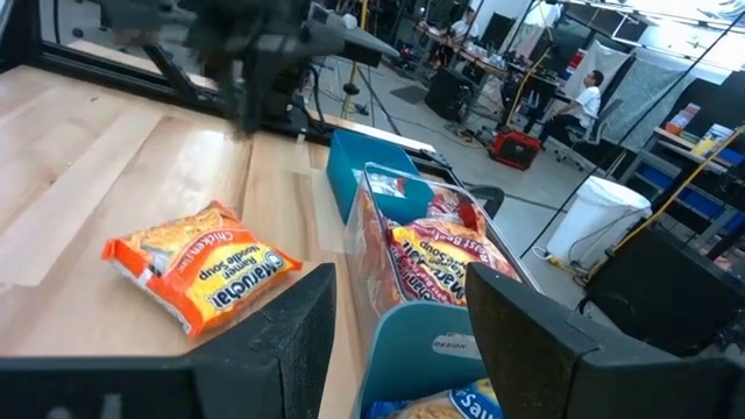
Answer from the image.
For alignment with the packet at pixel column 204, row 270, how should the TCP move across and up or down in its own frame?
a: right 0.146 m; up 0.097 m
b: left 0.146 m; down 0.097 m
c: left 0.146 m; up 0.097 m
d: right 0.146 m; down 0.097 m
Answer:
b
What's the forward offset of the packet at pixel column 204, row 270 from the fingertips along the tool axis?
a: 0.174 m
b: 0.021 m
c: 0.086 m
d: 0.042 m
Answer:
a
